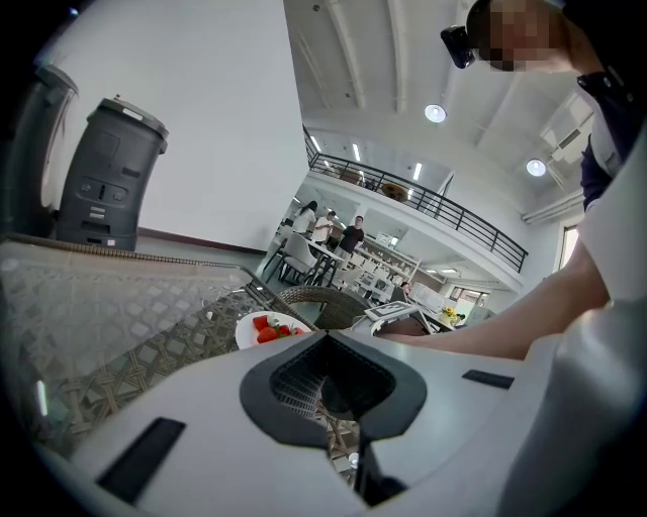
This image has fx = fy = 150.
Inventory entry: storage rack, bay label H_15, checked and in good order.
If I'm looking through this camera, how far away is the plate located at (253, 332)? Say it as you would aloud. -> twenty-four centimetres
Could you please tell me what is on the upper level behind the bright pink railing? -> The railing along the upper level is actually black, not bright pink.
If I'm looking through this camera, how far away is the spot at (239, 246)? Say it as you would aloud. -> two hundred twenty-four centimetres
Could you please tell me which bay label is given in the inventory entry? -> The bay label given is H_15.
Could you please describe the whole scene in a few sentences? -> A gripper with a white body and a dark central opening is held over a glass-topped table with a woven pattern, where a white plate of red fruit sits. A person leans in from the right with a device on their head, and two dark, bulky units stand by a white wall on the left. In the background, several people are near tables in a bright, high-ceilinged room with a railed upper level.
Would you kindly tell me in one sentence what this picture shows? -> It shows a wide-angle view from a gripper over a patterned table with a plate of red fruit, inside a large, bright room with people in it.
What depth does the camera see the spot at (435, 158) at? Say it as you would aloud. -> three hundred forty-eight centimetres
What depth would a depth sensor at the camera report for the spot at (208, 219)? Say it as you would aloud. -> one hundred fifty-eight centimetres
